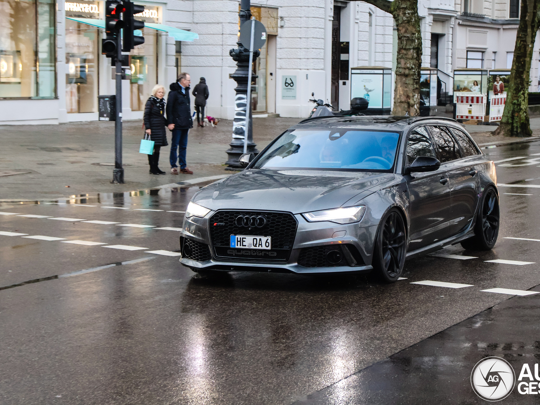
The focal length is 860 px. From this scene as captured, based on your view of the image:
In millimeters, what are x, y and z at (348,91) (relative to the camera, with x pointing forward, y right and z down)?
(40903, 3727, -5261)

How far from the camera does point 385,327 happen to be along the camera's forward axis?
20.1 feet

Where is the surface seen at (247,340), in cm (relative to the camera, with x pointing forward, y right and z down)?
(581, -15, 93)

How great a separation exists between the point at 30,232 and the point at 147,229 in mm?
1439

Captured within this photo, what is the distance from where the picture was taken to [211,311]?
21.9ft

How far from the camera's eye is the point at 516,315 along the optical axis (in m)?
6.47

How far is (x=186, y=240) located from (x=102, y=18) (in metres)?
25.3

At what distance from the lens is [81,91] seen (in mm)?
30395

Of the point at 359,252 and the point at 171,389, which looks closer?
the point at 171,389

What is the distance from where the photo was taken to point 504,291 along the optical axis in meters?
7.34

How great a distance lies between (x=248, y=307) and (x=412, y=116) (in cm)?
335

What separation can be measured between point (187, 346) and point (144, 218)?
21.1ft

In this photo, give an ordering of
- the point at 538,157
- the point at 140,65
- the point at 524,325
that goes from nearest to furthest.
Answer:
1. the point at 524,325
2. the point at 538,157
3. the point at 140,65

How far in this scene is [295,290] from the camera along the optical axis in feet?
24.3

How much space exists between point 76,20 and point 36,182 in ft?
50.3

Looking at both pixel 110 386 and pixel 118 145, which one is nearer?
pixel 110 386

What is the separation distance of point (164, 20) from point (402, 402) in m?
30.6

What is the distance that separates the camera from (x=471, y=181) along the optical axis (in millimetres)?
9299

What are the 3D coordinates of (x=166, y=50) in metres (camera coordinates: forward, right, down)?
(33.89, -4.06, -5.96)

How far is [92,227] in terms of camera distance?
436 inches

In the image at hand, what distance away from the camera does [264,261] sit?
23.8 feet

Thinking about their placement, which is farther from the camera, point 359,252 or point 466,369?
point 359,252

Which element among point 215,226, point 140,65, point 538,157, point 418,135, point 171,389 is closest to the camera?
point 171,389
